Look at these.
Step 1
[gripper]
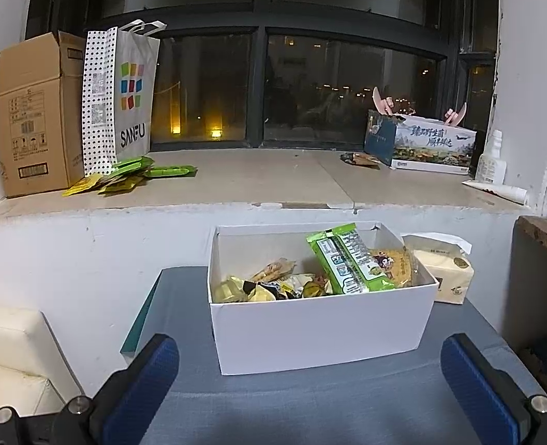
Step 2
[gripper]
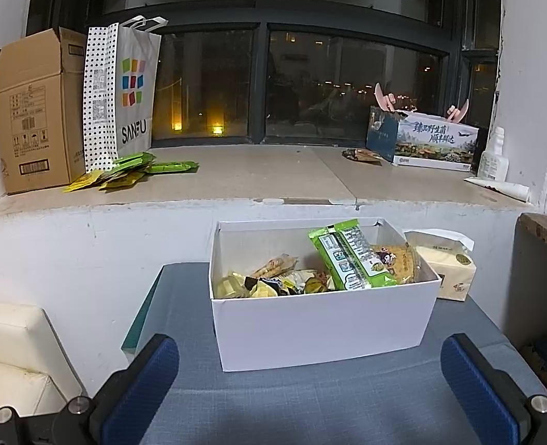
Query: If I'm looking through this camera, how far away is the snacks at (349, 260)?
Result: 0.415 metres.
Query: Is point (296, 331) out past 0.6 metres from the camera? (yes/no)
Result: No.
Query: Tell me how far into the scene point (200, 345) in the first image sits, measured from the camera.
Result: 0.427 metres.
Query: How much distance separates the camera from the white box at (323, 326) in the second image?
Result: 0.361 metres.
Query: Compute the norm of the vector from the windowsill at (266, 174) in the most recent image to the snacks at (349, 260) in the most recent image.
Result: 0.376 metres.
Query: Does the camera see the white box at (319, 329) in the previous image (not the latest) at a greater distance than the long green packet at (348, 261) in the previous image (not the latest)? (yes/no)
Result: No.
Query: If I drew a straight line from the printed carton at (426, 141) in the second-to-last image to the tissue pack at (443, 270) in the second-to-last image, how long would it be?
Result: 0.537 metres.
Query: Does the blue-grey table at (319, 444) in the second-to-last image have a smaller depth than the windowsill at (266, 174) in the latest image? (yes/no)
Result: Yes.
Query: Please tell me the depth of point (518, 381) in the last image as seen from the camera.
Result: 0.317 metres.
